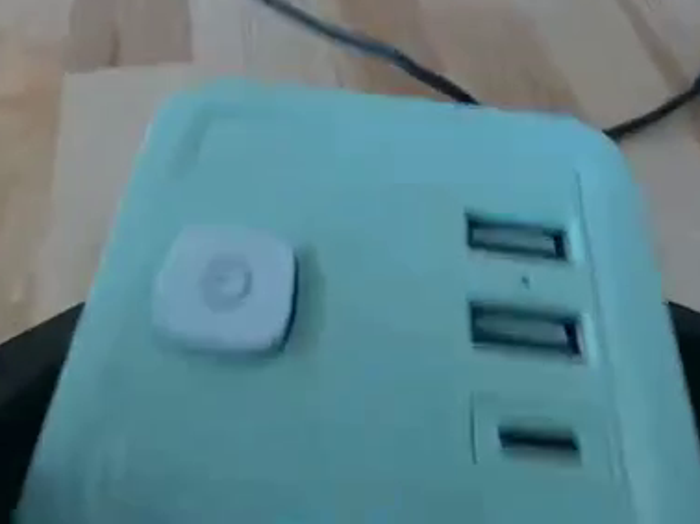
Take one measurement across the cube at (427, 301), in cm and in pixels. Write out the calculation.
Physical size ≈ 6.5 cm
Endpoints: (87, 301), (663, 301)
Size in the image = 663 - 87 = 576 px
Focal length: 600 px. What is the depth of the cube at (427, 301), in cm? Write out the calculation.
Distance from the camera = focal length * physical size / size in the image = 600 * 6.5 / 576 = 6.8 cm
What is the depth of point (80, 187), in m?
0.176
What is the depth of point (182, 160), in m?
0.074
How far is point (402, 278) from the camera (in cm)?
6.7
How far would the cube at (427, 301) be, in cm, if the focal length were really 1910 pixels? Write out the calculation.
Distance from the camera = focal length * physical size / size in the image = 1910 * 6.5 / 576 = 21.6 cm
